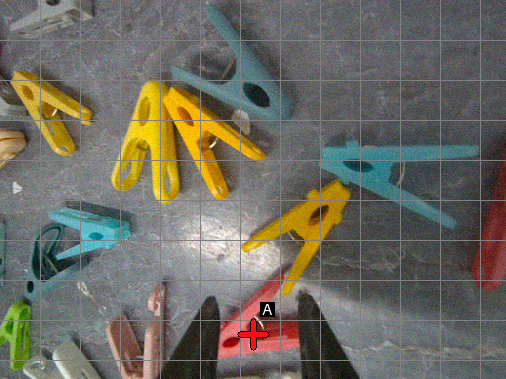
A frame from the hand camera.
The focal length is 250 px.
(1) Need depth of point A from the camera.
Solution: The distance from the camera to point A is 12.8 centimetres.
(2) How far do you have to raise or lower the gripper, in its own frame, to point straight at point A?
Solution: The up/down offset of point A from the tool axis, in the gripper's frame, is 3.9 centimetres down.
